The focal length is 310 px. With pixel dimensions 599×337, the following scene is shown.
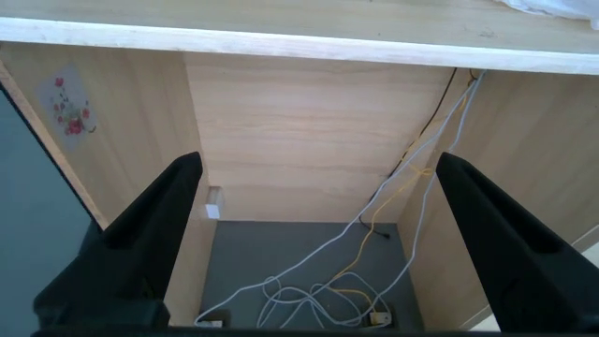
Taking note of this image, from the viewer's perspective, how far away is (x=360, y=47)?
233 millimetres

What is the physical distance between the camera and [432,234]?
3.270 ft

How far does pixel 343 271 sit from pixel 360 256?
0.314 ft

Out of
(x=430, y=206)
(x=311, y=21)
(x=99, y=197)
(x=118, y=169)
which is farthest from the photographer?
(x=430, y=206)

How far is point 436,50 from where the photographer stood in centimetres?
23.7

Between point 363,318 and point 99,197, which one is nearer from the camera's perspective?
point 99,197

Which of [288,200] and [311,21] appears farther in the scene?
[288,200]

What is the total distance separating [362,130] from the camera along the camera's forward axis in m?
0.930

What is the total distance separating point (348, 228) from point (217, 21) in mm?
1081

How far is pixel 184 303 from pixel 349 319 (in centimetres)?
52.3

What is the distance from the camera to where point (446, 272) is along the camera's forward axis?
3.037 ft

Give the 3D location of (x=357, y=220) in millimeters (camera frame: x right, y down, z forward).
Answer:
(219, 169, 1242)

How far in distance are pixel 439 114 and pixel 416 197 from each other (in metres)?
0.332

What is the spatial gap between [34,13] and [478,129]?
861mm

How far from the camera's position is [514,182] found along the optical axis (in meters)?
0.685

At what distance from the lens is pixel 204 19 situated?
9.41 inches

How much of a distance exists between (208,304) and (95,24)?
3.242 ft

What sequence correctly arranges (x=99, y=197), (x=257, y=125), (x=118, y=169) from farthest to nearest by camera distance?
(x=257, y=125) → (x=118, y=169) → (x=99, y=197)

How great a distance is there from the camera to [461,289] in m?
0.860

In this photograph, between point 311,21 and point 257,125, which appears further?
point 257,125

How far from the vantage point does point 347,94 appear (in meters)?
0.840

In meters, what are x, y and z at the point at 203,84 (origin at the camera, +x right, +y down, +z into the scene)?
(-0.249, -0.237, 0.788)

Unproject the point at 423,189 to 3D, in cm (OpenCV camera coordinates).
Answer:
(41.0, 3.9, 105.7)
